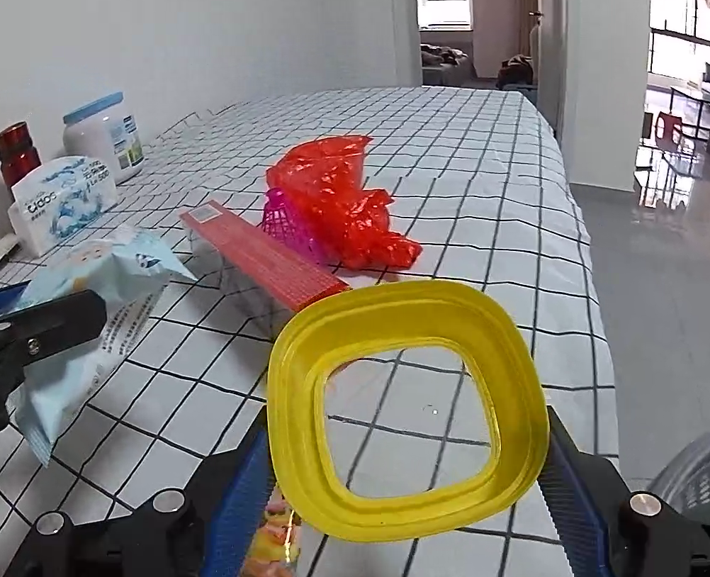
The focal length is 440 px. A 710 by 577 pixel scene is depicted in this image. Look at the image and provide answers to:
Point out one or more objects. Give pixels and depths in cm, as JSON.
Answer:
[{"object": "yellow square lid", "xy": [404, 320], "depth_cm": 13.3}, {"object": "pink snack wrapper", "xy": [270, 554], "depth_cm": 15.0}]

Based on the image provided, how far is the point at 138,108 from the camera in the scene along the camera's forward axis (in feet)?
2.894

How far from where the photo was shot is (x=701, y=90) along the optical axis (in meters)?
4.019

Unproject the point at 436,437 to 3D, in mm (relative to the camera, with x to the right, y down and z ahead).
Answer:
(41, 76, 210)

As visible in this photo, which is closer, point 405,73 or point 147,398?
point 147,398

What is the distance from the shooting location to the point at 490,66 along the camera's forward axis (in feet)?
16.740

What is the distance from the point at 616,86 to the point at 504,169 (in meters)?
1.849

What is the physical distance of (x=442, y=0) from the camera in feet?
16.600

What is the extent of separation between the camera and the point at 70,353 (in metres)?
0.141

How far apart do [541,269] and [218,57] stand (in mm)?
1181

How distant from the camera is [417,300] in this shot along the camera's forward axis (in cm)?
13.2

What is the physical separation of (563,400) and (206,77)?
48.16 inches

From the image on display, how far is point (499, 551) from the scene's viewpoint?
0.503ft

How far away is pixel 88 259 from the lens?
148mm

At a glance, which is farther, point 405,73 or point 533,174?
point 405,73

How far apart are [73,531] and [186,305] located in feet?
0.952

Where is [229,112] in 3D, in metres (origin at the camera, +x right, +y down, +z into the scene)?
(-0.347, -0.473, 1.077)

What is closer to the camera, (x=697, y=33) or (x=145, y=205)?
(x=145, y=205)
